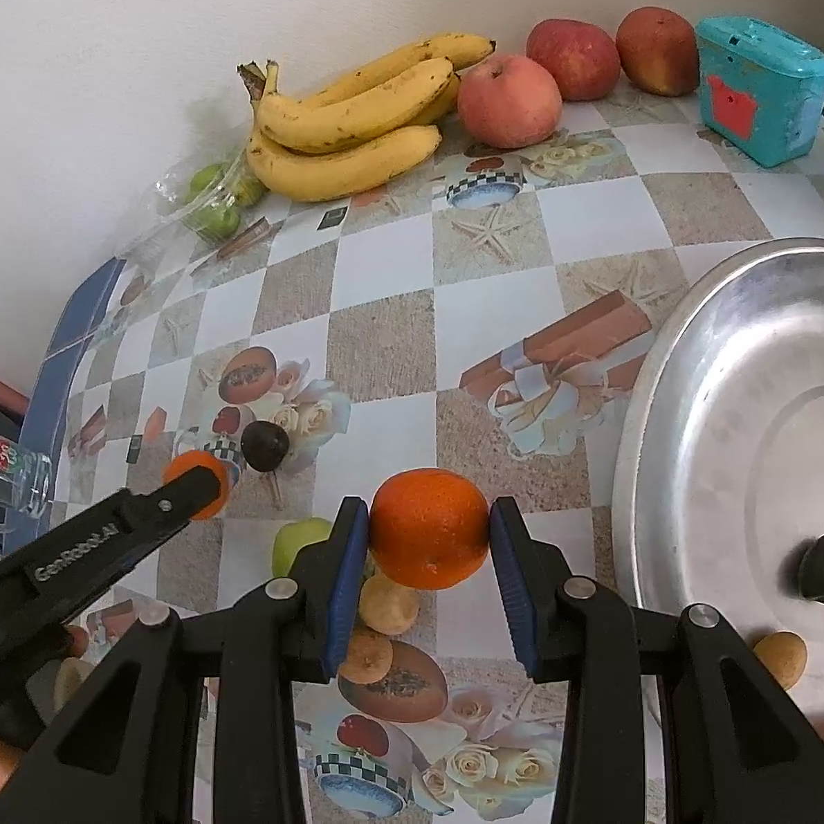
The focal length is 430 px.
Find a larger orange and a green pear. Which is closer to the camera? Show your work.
Larger orange: pixel (427, 519), depth ≈ 11.5 cm
Green pear: pixel (297, 535), depth ≈ 16.4 cm
Comparison: 11.5 < 16.4
Closer: larger orange
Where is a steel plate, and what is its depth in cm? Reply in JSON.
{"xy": [762, 435], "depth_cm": 13.6}
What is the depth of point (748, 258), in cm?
13.3
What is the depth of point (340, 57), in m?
0.29
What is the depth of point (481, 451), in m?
0.18
